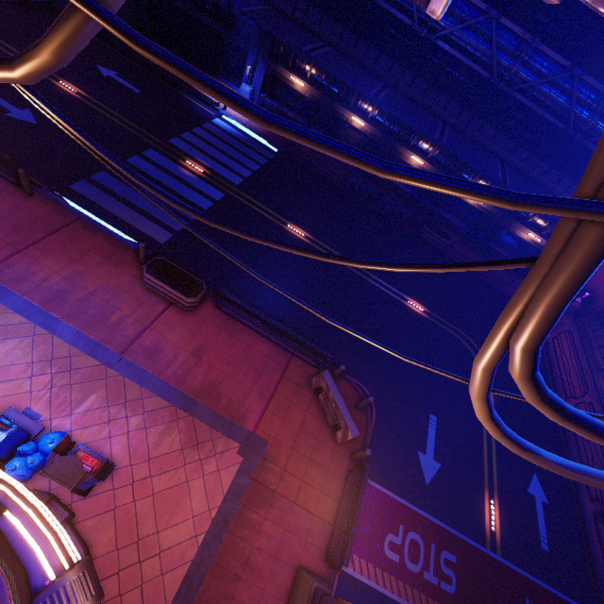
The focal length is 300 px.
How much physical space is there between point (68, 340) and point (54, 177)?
25.9ft

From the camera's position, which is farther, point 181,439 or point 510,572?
point 510,572

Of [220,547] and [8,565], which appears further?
[220,547]

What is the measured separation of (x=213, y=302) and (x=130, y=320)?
9.77ft

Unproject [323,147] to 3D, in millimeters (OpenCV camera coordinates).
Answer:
(126, -914, 1788)

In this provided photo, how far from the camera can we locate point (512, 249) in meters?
23.8

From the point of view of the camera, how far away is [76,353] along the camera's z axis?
30.5ft

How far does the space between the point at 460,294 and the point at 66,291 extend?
2052 centimetres

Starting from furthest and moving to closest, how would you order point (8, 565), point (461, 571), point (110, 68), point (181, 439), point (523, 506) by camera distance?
point (110, 68) → point (523, 506) → point (461, 571) → point (181, 439) → point (8, 565)

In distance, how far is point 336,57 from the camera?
17.6 m

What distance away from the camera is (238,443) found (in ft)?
31.6

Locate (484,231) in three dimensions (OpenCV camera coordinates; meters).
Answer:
(14.19, -5.46, 23.47)

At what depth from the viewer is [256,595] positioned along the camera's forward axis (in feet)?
25.7

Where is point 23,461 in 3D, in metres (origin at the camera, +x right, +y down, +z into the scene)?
(-6.67, 3.83, 7.23)

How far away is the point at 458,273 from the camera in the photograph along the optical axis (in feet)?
69.1

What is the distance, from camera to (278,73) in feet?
69.5

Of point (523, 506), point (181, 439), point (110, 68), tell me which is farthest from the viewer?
point (110, 68)

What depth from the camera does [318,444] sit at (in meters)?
10.6

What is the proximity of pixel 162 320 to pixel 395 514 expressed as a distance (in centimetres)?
1069

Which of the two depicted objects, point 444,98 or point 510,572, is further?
point 444,98

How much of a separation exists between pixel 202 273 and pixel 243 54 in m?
18.4

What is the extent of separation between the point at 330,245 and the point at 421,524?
43.2ft

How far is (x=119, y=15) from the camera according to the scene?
20781mm
